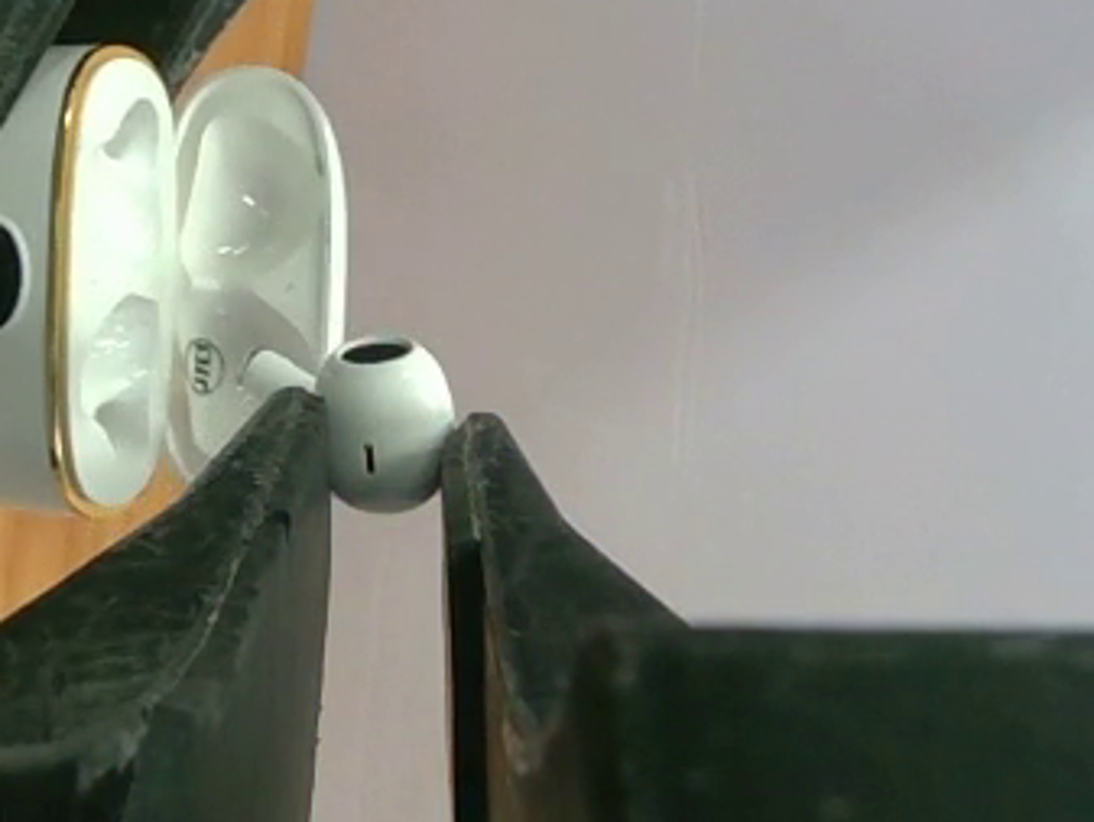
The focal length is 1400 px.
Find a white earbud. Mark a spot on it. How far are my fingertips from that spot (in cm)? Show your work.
Where the fingertips would meet: pixel (384, 437), depth ≈ 14.9 cm
White earbud: pixel (381, 388), depth ≈ 14.2 cm
Ahead = object depth - fingertip depth = 14.2 - 14.9 = -0.7 cm
Right of the fingertips ≈ 0.0 cm
Down from the fingertips ≈ -0.6 cm
Total distance = sqrt(ahead^2 + right^2 + down^2) = sqrt((-0.7)^2 + 0.0^2 + (-0.6)^2) = 0.9 cm
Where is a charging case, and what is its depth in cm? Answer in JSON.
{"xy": [134, 261], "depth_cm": 16.0}
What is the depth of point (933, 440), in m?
0.620
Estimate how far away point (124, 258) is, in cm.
15.8
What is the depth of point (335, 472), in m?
0.143
